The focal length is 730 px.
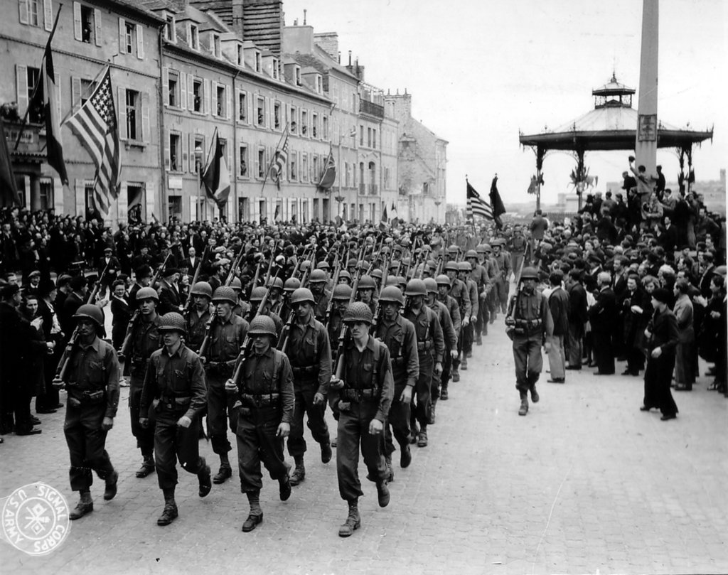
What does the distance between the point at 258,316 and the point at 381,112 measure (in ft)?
175

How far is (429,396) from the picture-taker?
9.39m

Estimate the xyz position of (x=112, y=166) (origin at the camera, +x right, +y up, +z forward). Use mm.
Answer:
(-5419, 2606, 15820)

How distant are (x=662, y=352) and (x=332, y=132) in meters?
42.6

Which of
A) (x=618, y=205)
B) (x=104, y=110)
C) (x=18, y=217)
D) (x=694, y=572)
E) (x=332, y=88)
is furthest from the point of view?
(x=332, y=88)

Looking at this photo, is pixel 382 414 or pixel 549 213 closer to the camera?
pixel 382 414

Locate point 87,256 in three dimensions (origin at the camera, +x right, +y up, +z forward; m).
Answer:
(-7.77, 0.86, 20.58)

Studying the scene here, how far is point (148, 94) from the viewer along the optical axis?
1211 inches

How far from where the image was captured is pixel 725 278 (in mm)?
10727

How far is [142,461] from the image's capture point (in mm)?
8562

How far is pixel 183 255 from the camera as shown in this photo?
21.7 meters

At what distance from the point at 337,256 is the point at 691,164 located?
16.7 meters

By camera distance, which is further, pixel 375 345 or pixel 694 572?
pixel 375 345

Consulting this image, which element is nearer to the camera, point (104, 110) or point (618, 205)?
point (104, 110)

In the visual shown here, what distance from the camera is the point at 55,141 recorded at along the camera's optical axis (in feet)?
41.4

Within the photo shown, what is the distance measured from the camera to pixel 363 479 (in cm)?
820

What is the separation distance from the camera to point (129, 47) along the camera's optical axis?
29.2 meters

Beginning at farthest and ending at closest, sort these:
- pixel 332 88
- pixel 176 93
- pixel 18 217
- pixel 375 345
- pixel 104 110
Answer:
pixel 332 88, pixel 176 93, pixel 18 217, pixel 104 110, pixel 375 345

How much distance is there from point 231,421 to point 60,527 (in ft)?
6.73

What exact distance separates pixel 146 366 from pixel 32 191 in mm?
18095

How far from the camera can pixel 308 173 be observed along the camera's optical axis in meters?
47.3

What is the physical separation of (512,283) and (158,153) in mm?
16283

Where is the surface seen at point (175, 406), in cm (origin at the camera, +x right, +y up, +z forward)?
(-181, -115, 705)
